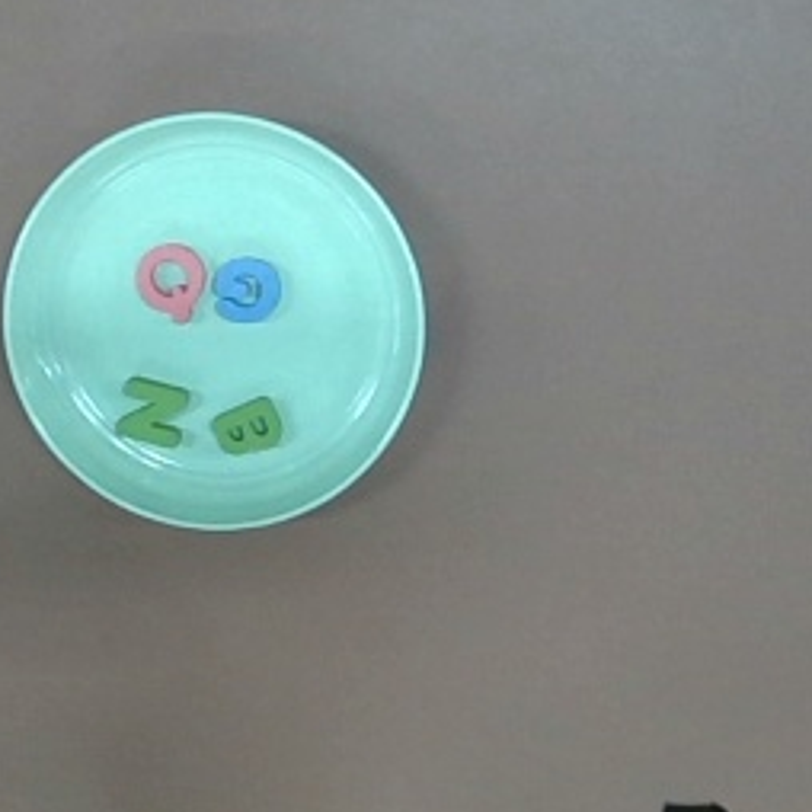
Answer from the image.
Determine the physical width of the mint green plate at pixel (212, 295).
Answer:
19.7 cm
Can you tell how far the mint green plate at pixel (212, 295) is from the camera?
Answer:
60.0 cm
